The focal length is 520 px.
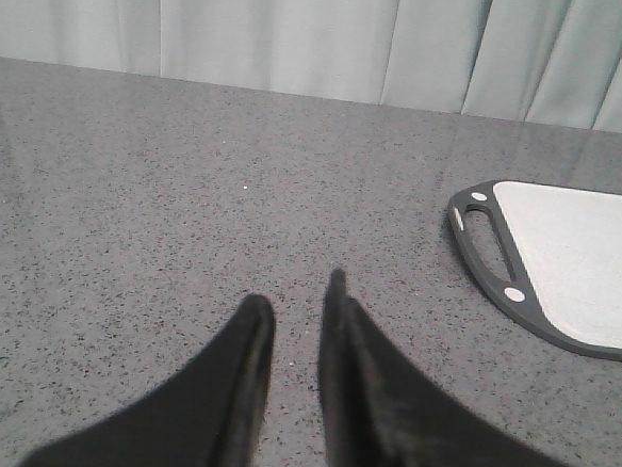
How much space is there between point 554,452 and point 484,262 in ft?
0.576

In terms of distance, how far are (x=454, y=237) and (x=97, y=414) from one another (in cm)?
32.6

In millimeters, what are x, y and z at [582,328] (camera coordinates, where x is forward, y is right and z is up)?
(388, 197, -69)

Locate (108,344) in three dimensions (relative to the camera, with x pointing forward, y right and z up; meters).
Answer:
(0.338, -0.130, -0.071)

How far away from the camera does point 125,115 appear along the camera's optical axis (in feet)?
2.056

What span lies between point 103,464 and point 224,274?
35.2cm

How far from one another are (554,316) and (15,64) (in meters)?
0.742

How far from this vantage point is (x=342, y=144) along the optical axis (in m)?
0.624

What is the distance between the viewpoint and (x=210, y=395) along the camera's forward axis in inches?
2.97

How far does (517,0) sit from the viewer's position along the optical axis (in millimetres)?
652

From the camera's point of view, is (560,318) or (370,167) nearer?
(560,318)

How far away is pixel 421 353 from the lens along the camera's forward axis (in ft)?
1.181

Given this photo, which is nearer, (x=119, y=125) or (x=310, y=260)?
(x=310, y=260)

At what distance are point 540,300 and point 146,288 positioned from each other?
11.79 inches

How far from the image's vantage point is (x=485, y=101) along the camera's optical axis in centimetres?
73.4

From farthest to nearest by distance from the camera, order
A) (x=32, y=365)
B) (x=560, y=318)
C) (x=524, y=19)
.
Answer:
(x=524, y=19) → (x=560, y=318) → (x=32, y=365)

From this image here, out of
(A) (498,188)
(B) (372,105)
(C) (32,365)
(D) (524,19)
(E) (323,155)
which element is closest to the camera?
(C) (32,365)

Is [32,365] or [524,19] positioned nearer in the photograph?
[32,365]

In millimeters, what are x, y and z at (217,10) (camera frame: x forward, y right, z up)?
(687, -124, 297)

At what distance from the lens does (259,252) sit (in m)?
0.433

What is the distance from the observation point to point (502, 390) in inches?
13.46

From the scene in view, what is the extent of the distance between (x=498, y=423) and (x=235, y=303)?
18.9 centimetres

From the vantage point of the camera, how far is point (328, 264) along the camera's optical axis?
1.405ft
